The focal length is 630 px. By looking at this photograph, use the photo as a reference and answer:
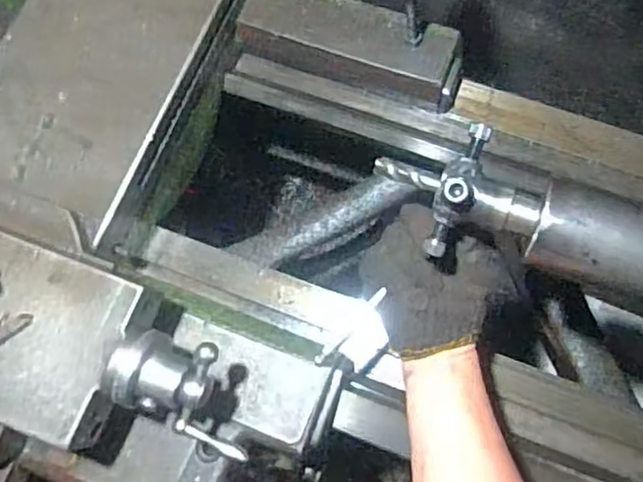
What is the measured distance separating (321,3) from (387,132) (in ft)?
0.570

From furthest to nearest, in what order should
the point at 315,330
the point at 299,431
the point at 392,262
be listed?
the point at 315,330 → the point at 299,431 → the point at 392,262

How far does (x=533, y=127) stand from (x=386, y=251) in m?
0.285

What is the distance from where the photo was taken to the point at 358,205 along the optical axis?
81.6cm

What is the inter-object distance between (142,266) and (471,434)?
423 millimetres

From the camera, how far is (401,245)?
54.2 centimetres

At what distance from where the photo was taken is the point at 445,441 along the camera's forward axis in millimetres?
501

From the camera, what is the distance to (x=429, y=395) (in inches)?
20.84

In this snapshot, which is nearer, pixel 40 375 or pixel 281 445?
pixel 40 375

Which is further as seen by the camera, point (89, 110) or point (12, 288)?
point (89, 110)

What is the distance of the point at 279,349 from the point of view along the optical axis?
663 mm

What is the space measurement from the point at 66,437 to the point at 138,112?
1.046ft

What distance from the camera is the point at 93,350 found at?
0.571m

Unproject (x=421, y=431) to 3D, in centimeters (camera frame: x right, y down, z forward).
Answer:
(8.3, 15.3, 52.1)

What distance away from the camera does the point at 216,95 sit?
77.6 centimetres

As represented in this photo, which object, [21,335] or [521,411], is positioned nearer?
[21,335]

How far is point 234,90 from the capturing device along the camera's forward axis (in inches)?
30.84

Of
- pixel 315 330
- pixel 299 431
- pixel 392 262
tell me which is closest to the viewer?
pixel 392 262

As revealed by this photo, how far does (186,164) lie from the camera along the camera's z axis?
77.9 centimetres

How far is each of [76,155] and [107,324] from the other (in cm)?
21.0

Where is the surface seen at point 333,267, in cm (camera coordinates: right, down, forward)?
(2.0, 3.5, 87.4)

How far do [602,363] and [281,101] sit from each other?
0.501 metres

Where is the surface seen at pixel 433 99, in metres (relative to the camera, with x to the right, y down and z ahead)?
(0.131, -0.165, 0.711)
